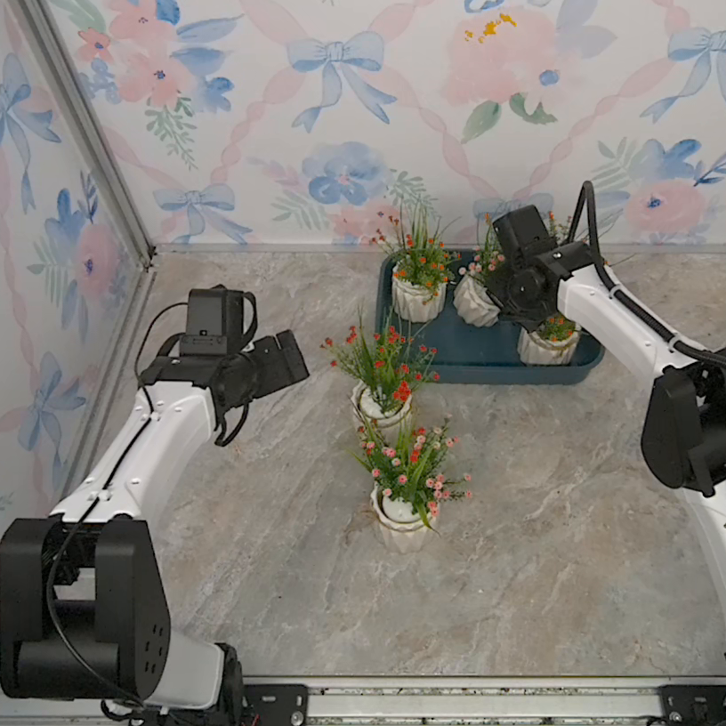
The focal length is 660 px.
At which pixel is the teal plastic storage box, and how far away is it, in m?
(452, 302), 1.096 m
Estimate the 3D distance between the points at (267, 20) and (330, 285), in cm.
44.1
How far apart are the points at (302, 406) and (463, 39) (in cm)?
59.5
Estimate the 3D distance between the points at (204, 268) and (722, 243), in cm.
97.3
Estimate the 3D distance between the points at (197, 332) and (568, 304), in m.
0.410
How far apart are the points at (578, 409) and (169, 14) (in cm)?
82.9
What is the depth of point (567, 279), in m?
0.761
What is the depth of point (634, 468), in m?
0.965
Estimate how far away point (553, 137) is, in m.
1.092
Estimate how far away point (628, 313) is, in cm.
71.1
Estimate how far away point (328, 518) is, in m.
0.911
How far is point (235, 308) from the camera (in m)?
0.720
